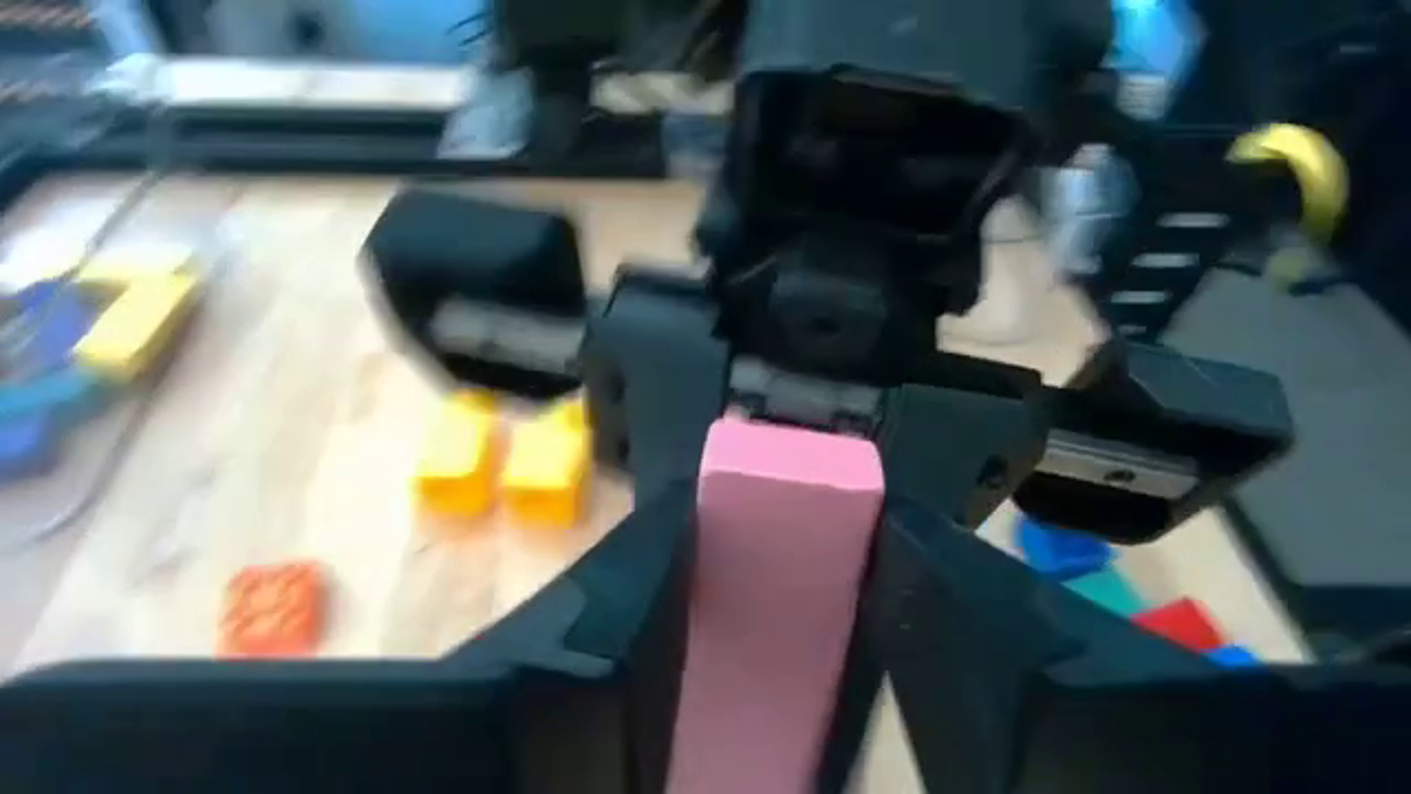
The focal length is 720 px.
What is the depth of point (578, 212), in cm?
50.7
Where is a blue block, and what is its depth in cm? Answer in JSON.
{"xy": [1065, 554], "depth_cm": 33.0}
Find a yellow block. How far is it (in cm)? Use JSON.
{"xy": [128, 334], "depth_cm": 36.8}
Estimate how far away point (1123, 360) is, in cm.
13.6
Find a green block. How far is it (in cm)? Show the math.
Position in the image: (1105, 583)
Edge pixels: (1086, 576), (1145, 606)
Apparent span = √((1145 − 1086)² + (606 − 576)²) = 66 px
Real span ≈ 2.9 cm
Distance from the camera = focal length × real span ÷ apparent span = 720 × 2.9 ÷ 66 = 31.6 cm
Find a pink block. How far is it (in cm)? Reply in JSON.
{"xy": [790, 481], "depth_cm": 9.4}
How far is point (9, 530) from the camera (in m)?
0.318
